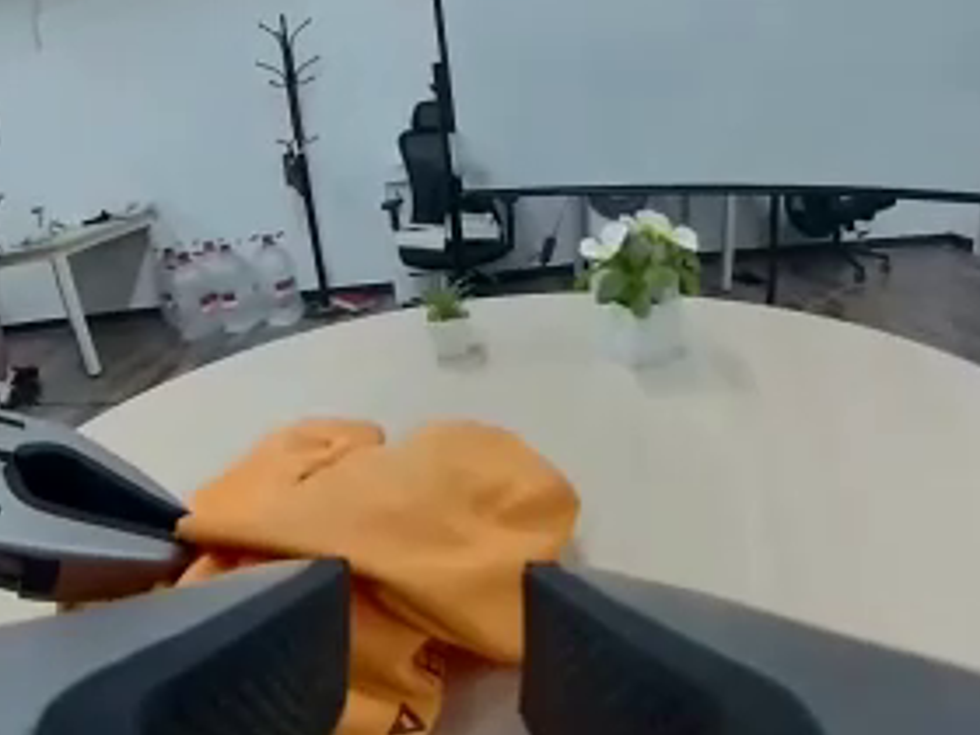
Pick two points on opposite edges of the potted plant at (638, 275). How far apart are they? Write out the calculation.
Physical span ≈ 14.1 cm
Edges: (638, 215), (638, 362)
Span in the image = 362 - 215 = 147 px
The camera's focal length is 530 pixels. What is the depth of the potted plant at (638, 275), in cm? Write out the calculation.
Distance from the camera = focal length · physical span / span in the image = 530 · 14.1 / 147 = 50.8 cm
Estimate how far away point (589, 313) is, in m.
0.68
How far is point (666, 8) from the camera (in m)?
0.88
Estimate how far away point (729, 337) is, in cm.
55.5
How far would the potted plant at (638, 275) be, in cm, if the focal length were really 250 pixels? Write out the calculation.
Distance from the camera = focal length · physical span / span in the image = 250 · 14.1 / 147 = 24.0 cm
